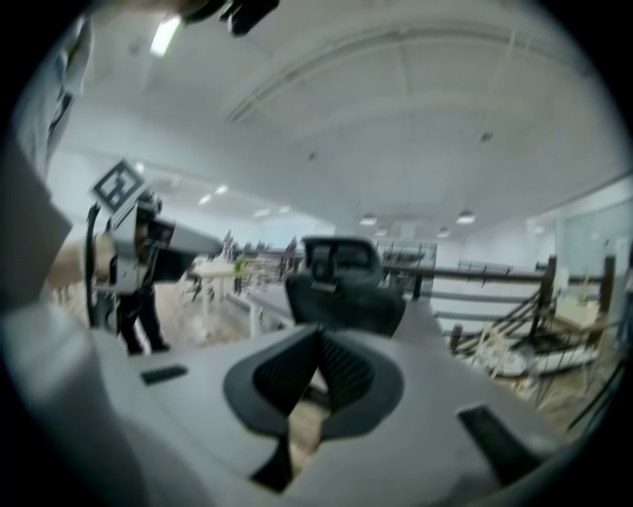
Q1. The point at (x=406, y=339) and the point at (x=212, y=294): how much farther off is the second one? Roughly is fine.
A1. About 2.0 m.

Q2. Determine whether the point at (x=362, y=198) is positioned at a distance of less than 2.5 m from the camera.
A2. Nope.

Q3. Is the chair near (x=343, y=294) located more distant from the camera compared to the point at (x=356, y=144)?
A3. Nope.

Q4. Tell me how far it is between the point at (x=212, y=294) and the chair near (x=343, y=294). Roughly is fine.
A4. About 3.1 m.

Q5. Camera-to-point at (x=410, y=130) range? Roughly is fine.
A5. About 2.0 m.

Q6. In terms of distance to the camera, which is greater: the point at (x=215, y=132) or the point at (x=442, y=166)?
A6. The point at (x=442, y=166).

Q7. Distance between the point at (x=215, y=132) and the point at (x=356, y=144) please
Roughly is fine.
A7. About 2.7 m.

